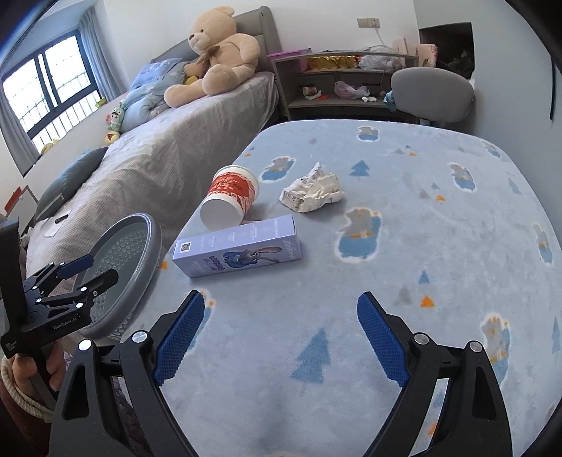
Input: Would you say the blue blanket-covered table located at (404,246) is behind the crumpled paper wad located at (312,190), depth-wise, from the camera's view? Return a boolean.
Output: False
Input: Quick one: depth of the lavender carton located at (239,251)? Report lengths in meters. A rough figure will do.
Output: Approximately 0.23 meters
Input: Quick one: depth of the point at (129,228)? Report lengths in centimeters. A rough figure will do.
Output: Approximately 38 centimeters
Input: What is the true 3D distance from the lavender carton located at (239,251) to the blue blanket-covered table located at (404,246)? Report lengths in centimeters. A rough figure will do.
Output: Approximately 19 centimeters
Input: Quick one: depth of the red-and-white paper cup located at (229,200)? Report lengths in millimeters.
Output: Approximately 242 millimeters
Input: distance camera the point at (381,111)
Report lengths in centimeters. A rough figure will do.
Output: Approximately 103 centimeters
